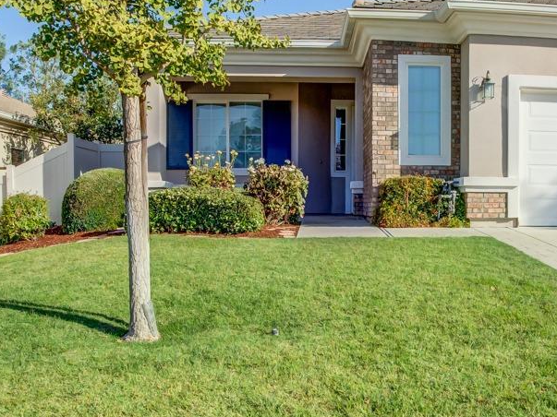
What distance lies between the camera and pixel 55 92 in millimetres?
23432

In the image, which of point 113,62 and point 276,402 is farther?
point 113,62

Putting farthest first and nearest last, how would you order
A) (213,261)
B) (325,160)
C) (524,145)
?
(325,160) → (524,145) → (213,261)

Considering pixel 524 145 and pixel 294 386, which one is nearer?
pixel 294 386

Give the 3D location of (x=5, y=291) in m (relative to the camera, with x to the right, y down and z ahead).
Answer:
(-2.62, 0.85, 6.55)

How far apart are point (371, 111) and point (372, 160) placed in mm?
899

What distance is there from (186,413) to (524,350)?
2201 mm

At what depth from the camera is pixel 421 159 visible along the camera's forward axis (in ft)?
35.4

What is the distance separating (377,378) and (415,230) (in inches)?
234

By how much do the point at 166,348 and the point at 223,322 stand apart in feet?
2.02

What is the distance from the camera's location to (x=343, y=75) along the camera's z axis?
13.1 m

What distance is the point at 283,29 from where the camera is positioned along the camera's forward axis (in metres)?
14.5

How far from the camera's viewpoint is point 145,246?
494cm

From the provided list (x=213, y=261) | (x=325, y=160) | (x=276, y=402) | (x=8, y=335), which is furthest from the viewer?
(x=325, y=160)

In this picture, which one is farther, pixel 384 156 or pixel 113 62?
pixel 384 156

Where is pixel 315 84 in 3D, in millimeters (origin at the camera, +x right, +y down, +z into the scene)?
(961, -2857, 14336)

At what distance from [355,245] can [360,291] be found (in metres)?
2.29

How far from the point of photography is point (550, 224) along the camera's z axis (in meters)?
9.81

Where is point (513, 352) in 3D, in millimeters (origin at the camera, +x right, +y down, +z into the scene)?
(1580, 975, 3788)

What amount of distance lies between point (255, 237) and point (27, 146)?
1183 centimetres

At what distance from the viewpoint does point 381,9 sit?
1083 centimetres

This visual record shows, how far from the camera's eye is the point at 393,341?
4171 millimetres

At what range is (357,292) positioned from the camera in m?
5.30
